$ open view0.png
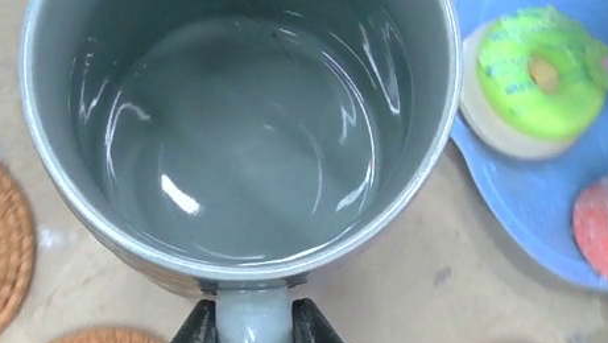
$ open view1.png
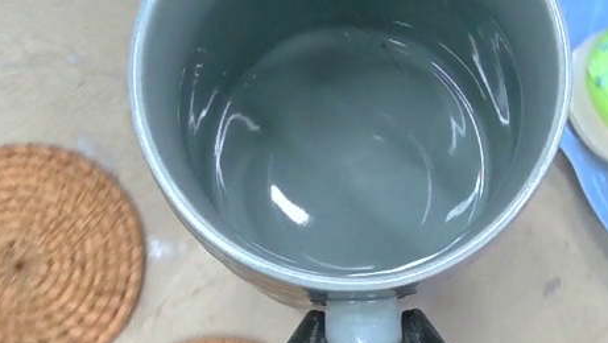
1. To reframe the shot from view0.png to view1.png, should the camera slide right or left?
left
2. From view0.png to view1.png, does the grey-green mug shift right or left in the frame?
right
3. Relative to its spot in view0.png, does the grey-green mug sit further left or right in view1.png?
right
